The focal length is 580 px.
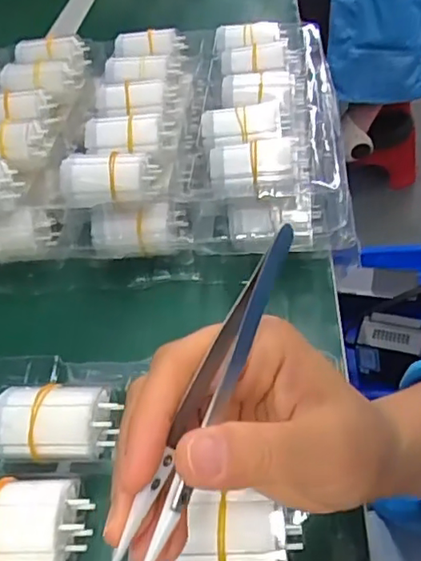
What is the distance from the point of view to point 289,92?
17.09 inches

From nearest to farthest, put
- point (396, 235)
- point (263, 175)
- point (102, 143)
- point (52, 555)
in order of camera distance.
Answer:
point (52, 555) → point (263, 175) → point (102, 143) → point (396, 235)

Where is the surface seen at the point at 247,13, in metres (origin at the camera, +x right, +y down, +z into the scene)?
(0.066, -0.468, 1.001)

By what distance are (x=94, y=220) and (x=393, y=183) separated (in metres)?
1.299

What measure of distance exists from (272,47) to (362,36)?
0.949 m

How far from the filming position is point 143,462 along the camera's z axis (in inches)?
7.20

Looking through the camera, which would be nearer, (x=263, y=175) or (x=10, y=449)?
(x=10, y=449)

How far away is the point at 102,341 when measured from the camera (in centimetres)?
41.9

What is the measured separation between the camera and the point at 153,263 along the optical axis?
0.412 meters

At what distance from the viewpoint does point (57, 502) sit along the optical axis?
0.278 m

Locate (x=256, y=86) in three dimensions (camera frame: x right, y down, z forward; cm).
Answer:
(3.6, -15.0, 44.1)

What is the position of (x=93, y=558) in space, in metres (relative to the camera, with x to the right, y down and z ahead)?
(-0.054, 0.130, 0.278)

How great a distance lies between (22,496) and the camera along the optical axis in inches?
11.00

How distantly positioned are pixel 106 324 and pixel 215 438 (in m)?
0.251

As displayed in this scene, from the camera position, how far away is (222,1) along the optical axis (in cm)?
96.5

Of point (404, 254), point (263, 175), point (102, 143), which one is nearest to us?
point (263, 175)

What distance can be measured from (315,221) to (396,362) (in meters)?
0.303

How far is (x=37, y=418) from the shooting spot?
0.991 ft

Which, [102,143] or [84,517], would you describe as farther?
[102,143]

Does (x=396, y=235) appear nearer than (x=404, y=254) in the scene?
No

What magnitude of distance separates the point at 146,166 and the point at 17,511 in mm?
219

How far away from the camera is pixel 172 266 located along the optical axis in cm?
41.1

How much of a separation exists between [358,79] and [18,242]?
1128mm
